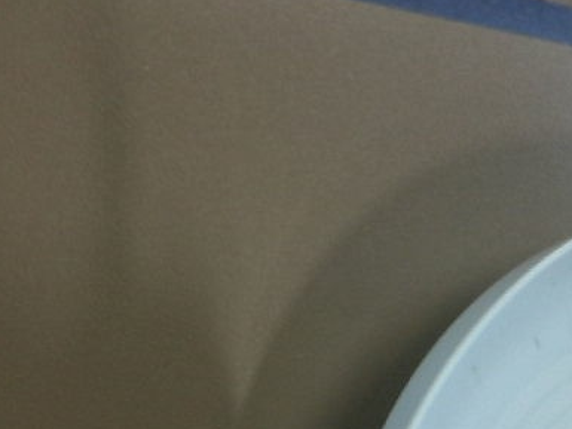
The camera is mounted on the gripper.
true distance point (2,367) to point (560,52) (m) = 0.152
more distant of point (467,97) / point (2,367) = point (467,97)
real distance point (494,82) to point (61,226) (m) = 0.108
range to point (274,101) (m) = 0.149
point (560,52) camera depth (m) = 0.181
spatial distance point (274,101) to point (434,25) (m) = 0.045
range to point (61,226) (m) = 0.132
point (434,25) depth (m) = 0.165
